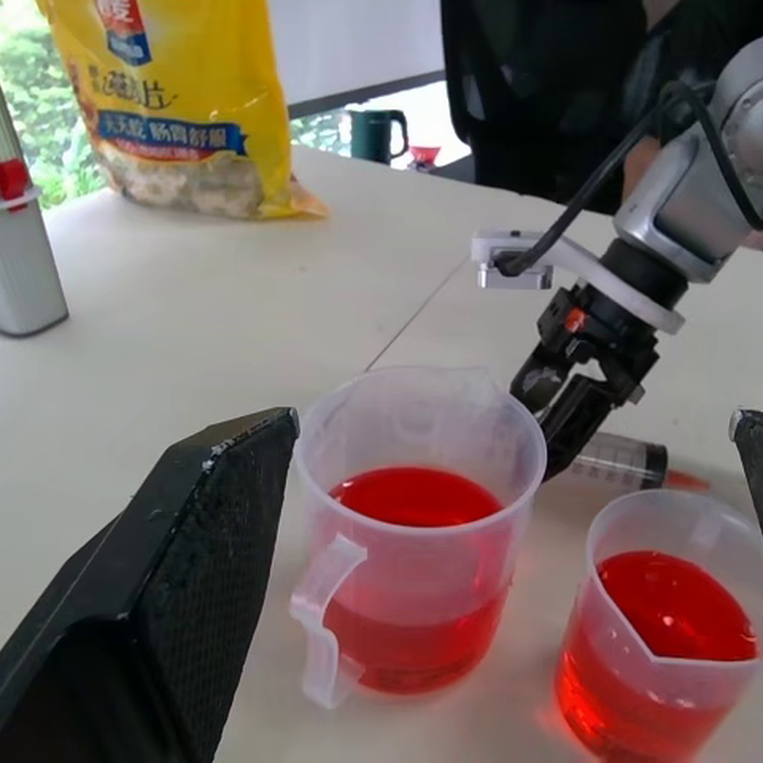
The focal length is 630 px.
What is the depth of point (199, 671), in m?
0.066
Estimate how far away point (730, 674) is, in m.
0.197
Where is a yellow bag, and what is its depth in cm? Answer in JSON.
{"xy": [174, 78], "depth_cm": 50.6}
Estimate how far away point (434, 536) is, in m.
0.200
